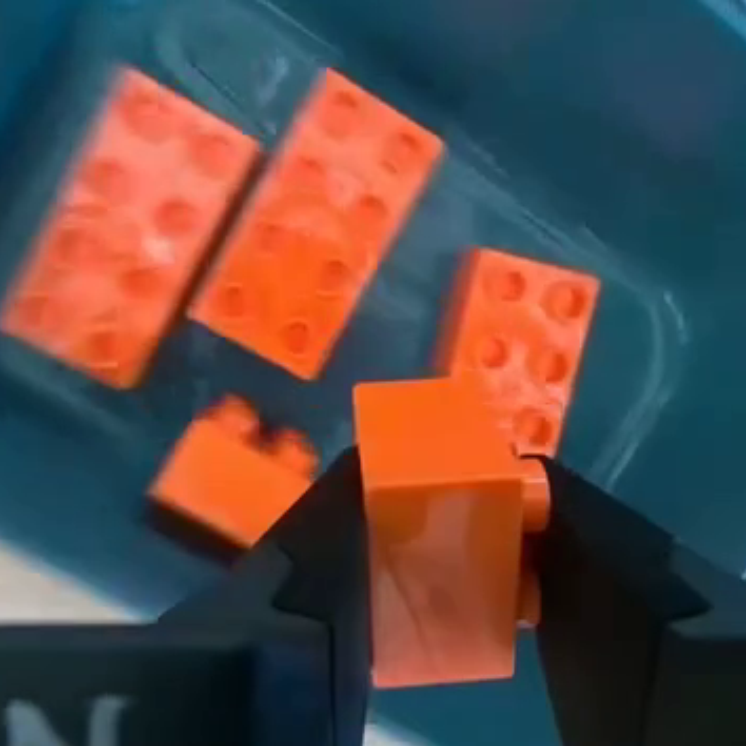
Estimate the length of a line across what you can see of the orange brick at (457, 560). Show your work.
Real size ≈ 4.5 cm
Opposite edges: (446, 379), (466, 682)
Size in the image = √((466 - 446)² + (682 - 379)²) = 304 px
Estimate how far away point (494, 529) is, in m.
0.086
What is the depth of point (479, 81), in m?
0.161
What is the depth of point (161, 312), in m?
0.162
